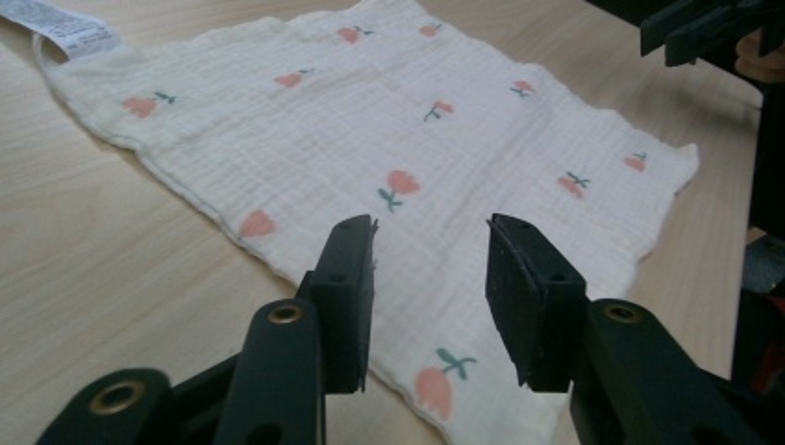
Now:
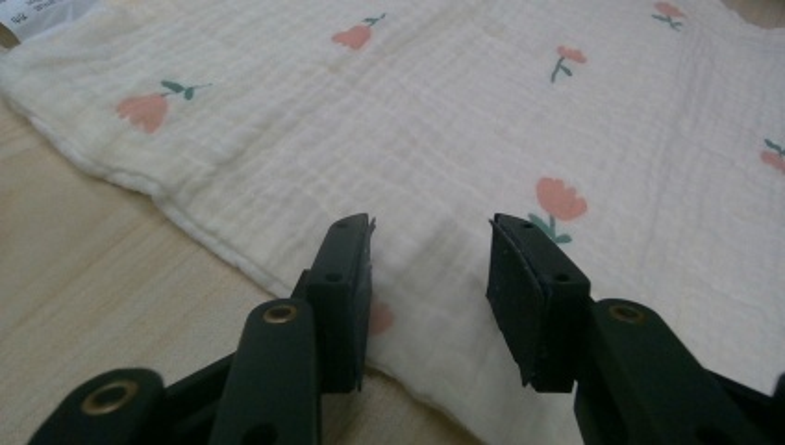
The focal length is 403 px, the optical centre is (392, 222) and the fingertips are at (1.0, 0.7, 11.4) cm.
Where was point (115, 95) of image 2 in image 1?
[123, 96]
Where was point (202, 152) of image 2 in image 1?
[173, 131]
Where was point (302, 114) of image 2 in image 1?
[244, 119]
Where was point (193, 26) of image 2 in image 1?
[183, 64]
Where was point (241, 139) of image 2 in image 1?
[200, 128]
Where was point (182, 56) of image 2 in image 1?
[172, 80]
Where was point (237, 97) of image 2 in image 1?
[203, 106]
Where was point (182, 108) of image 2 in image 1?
[165, 108]
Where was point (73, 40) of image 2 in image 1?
[102, 62]
